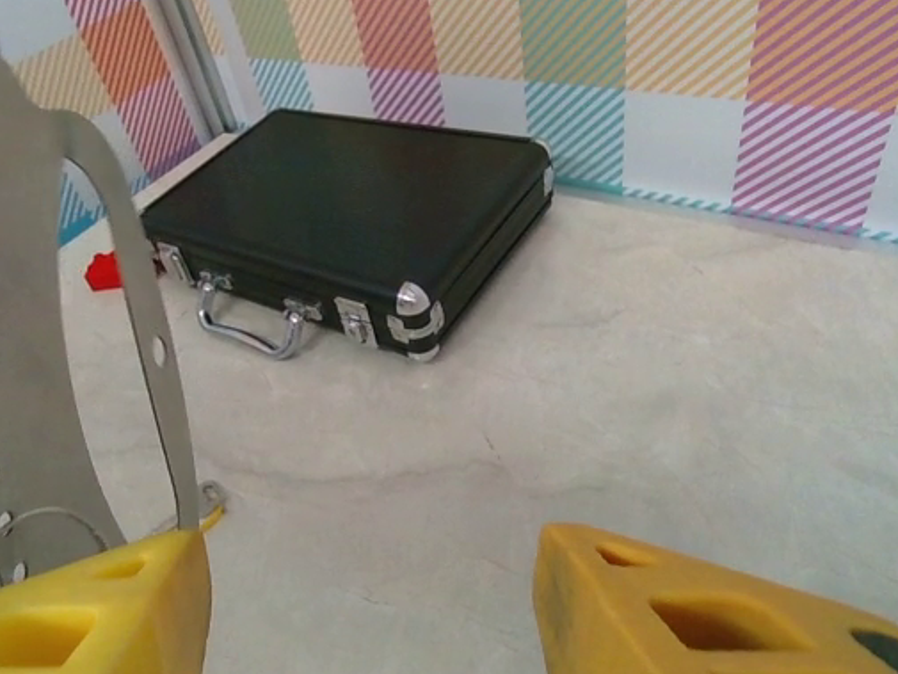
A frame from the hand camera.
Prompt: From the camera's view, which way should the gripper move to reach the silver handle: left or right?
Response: left

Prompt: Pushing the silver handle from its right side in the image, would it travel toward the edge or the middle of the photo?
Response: the edge

